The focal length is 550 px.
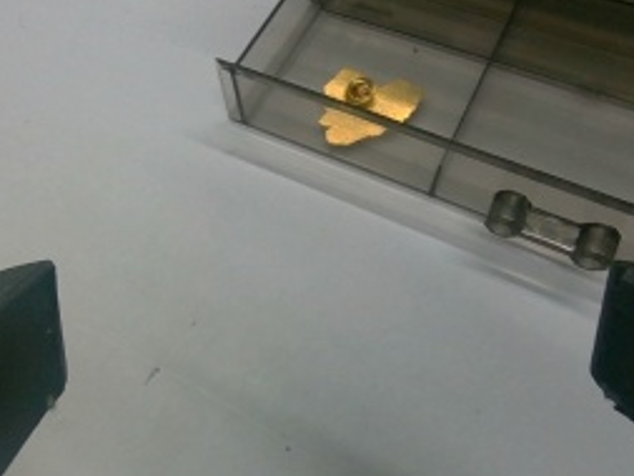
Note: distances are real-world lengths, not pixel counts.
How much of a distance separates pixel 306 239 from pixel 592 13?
0.141m

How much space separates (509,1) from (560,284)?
0.115 metres

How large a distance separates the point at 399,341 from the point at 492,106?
0.097 metres

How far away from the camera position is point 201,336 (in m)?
0.161

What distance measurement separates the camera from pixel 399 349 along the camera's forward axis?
160 millimetres

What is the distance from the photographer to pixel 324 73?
0.211 m

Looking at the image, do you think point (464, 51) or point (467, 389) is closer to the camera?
point (467, 389)

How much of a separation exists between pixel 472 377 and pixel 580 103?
0.365 feet

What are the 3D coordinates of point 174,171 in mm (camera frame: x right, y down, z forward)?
(-51, -24, 191)

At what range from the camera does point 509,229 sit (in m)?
0.161

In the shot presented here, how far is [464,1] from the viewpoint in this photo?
220mm

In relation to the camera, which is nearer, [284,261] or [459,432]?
[459,432]

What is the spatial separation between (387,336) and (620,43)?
0.144m

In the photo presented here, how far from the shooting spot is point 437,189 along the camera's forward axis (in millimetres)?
178

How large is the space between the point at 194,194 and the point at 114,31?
95 mm

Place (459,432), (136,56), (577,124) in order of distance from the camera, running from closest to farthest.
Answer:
1. (459,432)
2. (577,124)
3. (136,56)

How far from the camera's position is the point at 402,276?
0.562 feet

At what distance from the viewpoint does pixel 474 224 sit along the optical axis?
0.180 meters

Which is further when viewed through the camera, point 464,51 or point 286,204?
point 464,51

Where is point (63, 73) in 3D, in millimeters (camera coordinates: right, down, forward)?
(-103, -67, 214)

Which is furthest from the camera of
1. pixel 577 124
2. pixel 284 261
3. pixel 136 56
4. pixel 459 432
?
pixel 136 56

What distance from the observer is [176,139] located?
0.650 feet

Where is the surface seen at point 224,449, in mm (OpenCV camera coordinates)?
(-25, 58, 146)
